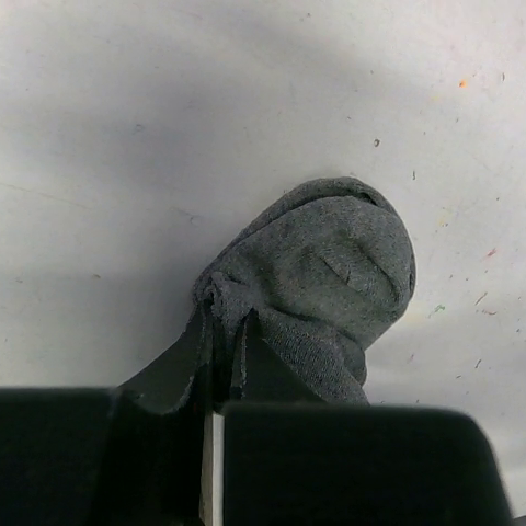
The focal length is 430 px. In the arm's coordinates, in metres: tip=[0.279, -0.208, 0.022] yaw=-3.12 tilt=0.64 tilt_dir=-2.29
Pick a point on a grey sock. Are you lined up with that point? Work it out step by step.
Grey sock: at (322, 263)
Where the gripper would land if lowered vertically: (218, 300)
Error right in the image ≈ 0.035 m
Error up in the image ≈ 0.014 m
Image right, in the arm's axes = (cos(yaw), sin(yaw)) = (cos(-3.12), sin(-3.12)) = (-1.000, -0.022)
Image up, in the arm's axes = (-sin(yaw), cos(yaw)) = (0.022, -1.000)
Move = error right × image right + error up × image up = 0.035 × (-1.000, -0.022) + 0.014 × (0.022, -1.000) = (-0.035, -0.015) m
Goal = tip + move = (0.279, -0.208) + (-0.035, -0.015) = (0.244, -0.223) m
Length of the move = √((-0.035)² + (-0.015)²) = 0.038 m
Lined up (within 0.02 m)? 0.038 ≥ 0.02, so no
